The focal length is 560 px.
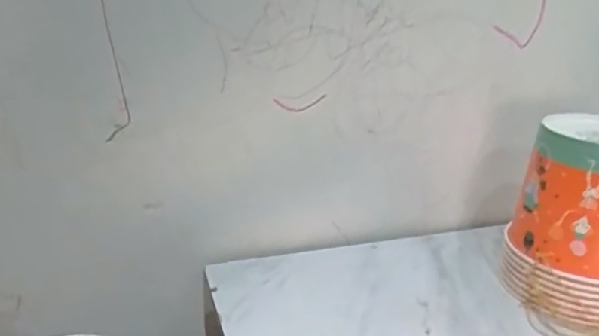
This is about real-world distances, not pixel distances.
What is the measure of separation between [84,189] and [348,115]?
11.51 inches

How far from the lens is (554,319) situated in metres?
0.55

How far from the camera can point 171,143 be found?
1.893 ft

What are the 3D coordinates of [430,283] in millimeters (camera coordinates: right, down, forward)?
(143, 126, 604)

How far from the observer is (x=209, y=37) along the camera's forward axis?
2.170 feet

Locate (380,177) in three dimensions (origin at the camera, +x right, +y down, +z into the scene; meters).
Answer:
(0.101, 0.012, 0.694)

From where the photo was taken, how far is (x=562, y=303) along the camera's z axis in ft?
1.80

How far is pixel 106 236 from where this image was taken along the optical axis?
2.058 ft

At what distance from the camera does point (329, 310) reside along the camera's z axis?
0.56 metres

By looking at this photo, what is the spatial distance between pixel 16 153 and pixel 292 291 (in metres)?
0.31

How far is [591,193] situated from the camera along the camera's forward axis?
1.692 ft

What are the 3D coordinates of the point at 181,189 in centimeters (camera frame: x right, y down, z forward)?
(-12.4, 2.3, 60.8)

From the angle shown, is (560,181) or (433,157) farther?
(433,157)

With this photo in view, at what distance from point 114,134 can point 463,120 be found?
410 mm

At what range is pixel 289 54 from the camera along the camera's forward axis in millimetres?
599

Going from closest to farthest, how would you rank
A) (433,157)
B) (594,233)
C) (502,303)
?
1. (594,233)
2. (502,303)
3. (433,157)

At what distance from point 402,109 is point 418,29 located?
9.5 cm

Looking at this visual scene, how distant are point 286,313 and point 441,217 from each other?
0.28 meters

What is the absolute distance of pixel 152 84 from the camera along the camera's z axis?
0.77 m

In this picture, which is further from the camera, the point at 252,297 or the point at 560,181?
the point at 252,297

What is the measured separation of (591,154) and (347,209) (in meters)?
0.29

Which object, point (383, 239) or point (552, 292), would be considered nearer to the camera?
point (552, 292)

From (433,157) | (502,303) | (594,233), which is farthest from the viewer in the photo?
(433,157)
